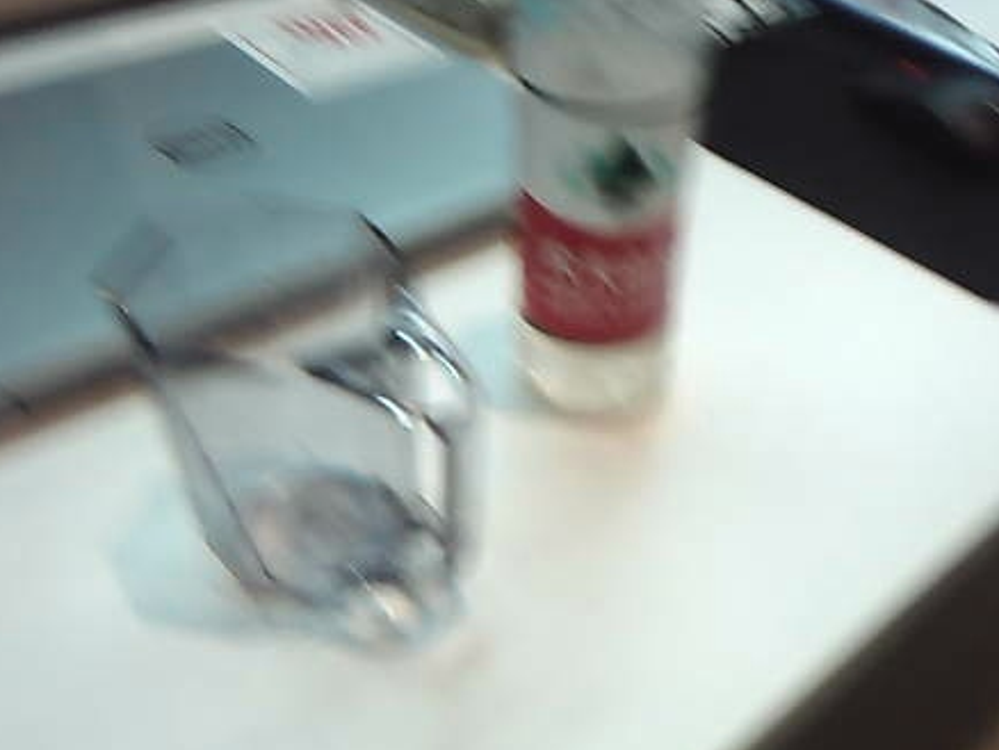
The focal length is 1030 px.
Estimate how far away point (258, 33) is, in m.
0.578
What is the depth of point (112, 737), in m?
0.297
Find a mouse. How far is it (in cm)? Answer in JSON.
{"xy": [956, 115], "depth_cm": 56.7}
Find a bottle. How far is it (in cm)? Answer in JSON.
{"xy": [607, 23], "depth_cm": 30.3}
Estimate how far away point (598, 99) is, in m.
0.316
